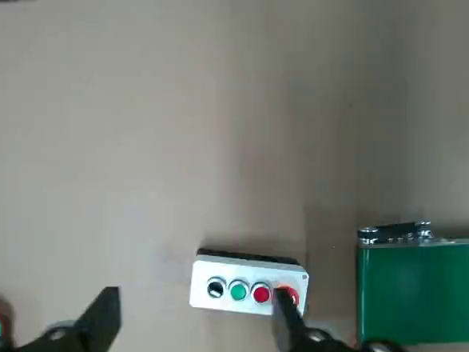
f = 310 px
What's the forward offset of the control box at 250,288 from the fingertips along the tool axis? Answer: That'd be 285 millimeters.
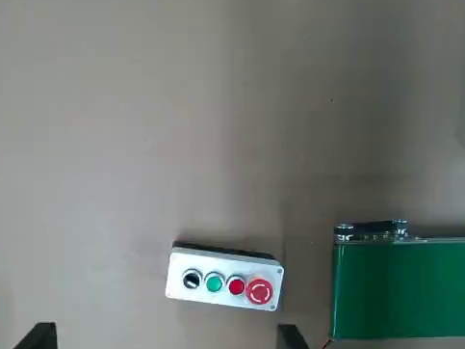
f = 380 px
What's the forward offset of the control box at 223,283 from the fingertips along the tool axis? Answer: That'd be 383 millimeters.
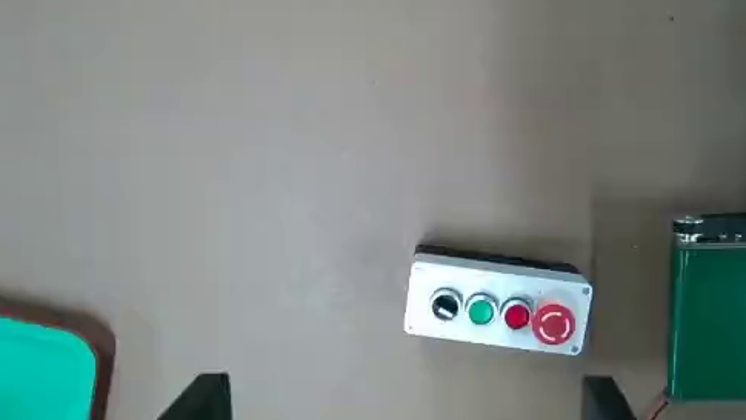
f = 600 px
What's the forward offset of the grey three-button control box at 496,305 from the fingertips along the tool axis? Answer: That'd be 388 millimeters.
